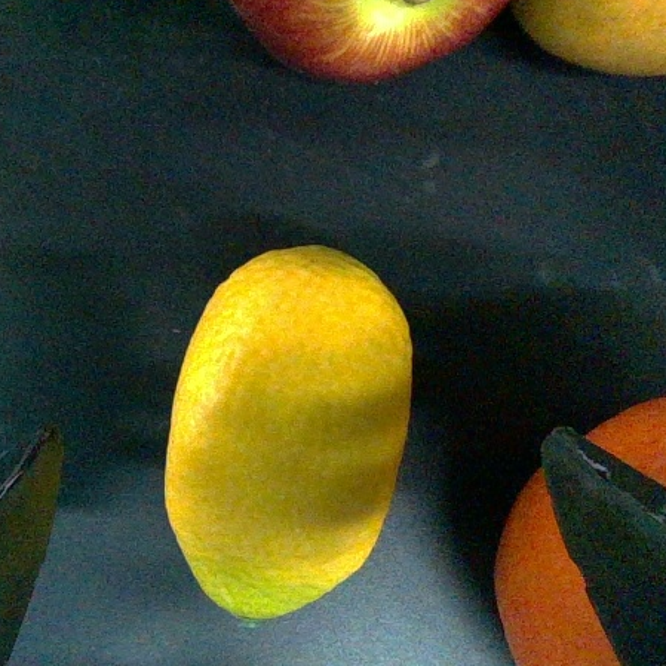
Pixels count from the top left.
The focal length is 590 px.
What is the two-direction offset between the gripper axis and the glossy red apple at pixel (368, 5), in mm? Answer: 18 mm to the right, 64 mm up
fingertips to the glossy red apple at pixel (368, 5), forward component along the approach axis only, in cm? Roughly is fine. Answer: ~7 cm
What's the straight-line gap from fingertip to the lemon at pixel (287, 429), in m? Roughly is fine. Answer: ~0.01 m
